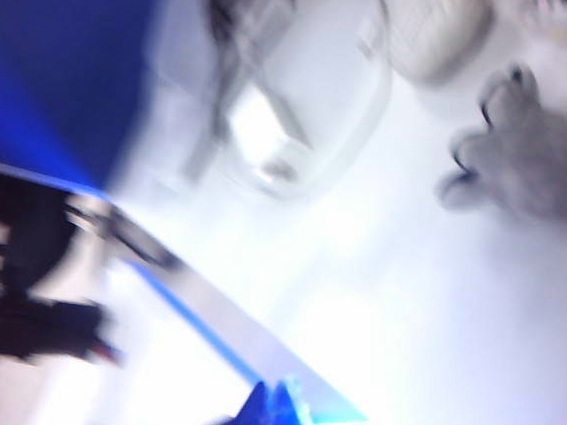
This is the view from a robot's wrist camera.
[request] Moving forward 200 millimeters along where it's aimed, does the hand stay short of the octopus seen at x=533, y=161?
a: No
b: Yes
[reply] a
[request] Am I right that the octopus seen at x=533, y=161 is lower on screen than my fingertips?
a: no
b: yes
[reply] a
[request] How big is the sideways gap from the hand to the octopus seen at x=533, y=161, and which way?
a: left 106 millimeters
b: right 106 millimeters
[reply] b
